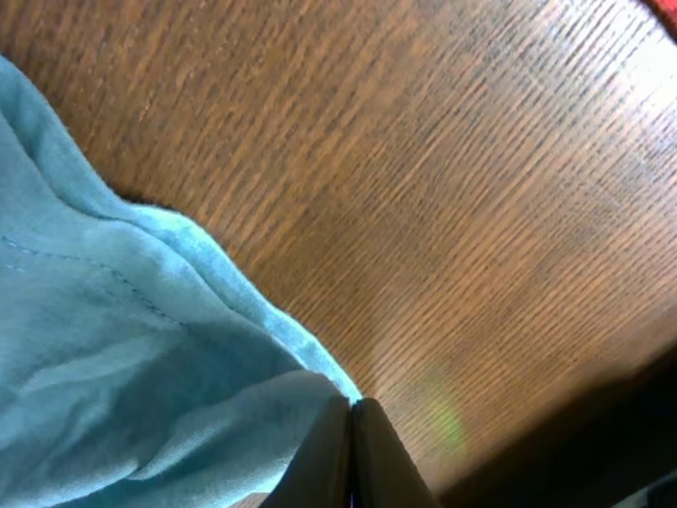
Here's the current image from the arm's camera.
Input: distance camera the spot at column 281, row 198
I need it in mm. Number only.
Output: 101
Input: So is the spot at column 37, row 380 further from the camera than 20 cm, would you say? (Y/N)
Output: N
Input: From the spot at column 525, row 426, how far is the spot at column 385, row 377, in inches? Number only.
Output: 2.5
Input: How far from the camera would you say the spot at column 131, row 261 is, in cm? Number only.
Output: 10.2
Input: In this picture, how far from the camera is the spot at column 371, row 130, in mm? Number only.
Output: 94
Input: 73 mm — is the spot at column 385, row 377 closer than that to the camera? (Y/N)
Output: N
